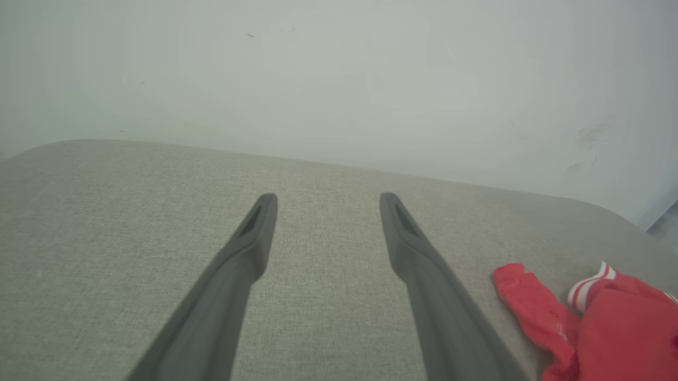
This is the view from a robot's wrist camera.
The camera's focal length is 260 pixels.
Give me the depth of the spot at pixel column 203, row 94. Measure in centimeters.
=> About 51.2 cm.
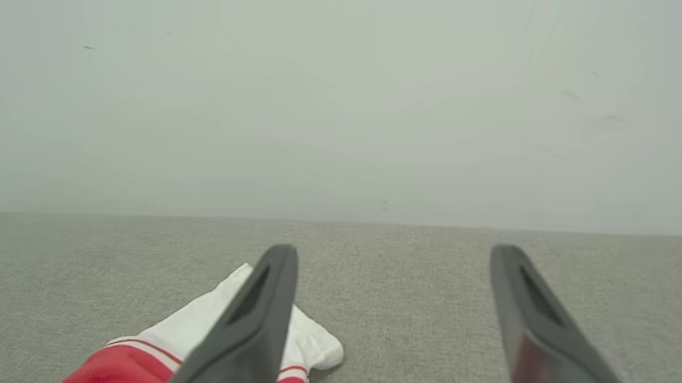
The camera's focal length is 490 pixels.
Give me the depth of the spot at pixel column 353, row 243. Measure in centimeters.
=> About 45.9 cm.
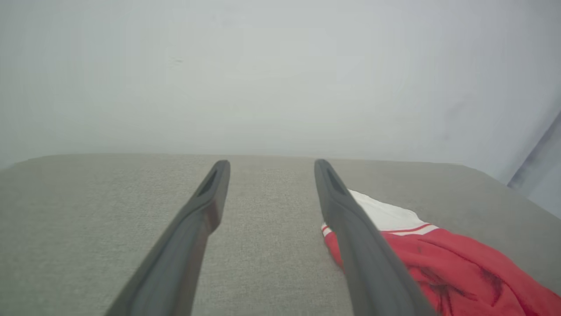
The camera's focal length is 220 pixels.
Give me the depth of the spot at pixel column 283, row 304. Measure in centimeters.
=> About 20.5 cm.
